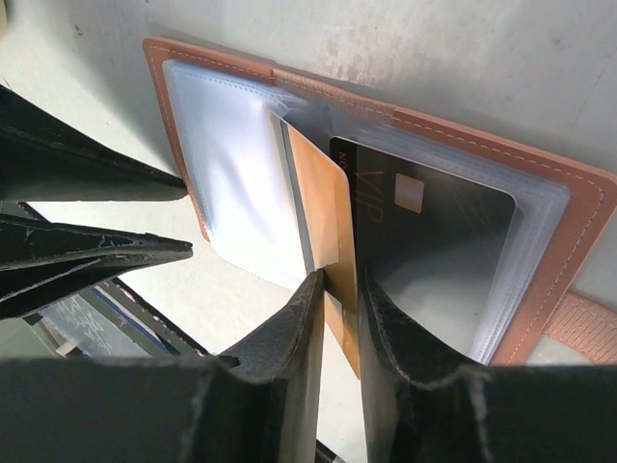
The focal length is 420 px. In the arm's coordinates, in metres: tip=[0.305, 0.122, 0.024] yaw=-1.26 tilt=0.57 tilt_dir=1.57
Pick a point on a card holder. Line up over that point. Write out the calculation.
Card holder: pixel (568, 193)
Going straight down, the gripper lands at: (341, 278)
Error right in the picture ~ 0.057 m
Error up in the picture ~ 0.053 m
Picture right, in the arm's axes = (cos(yaw), sin(yaw)) = (cos(-1.26), sin(-1.26)) = (0.306, -0.952)
Picture up, in the arm's axes = (-sin(yaw), cos(yaw)) = (0.952, 0.306)
Move = error right * picture right + error up * picture up = 0.057 * (0.306, -0.952) + 0.053 * (0.952, 0.306) = (0.068, -0.038) m
Target = tip + move = (0.305, 0.122) + (0.068, -0.038) = (0.373, 0.084) m
Length of the move = sqrt(0.068**2 + (-0.038)**2) = 0.078 m
Lined up before moving (within 0.02 m)? 0.078 >= 0.02, so no
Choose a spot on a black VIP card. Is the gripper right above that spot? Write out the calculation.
Black VIP card: pixel (431, 217)
Going straight down, the gripper lands at: (341, 278)
Error right in the picture ~ 0.027 m
Error up in the picture ~ 0.038 m
Picture right, in the arm's axes = (cos(yaw), sin(yaw)) = (cos(-1.26), sin(-1.26)) = (0.306, -0.952)
Picture up, in the arm's axes = (-sin(yaw), cos(yaw)) = (0.952, 0.306)
Move = error right * picture right + error up * picture up = 0.027 * (0.306, -0.952) + 0.038 * (0.952, 0.306) = (0.044, -0.014) m
Target = tip + move = (0.305, 0.122) + (0.044, -0.014) = (0.349, 0.108) m
Length of the move = sqrt(0.044**2 + (-0.014)**2) = 0.046 m
Lined up (within 0.02 m)? 0.046 >= 0.02, so no
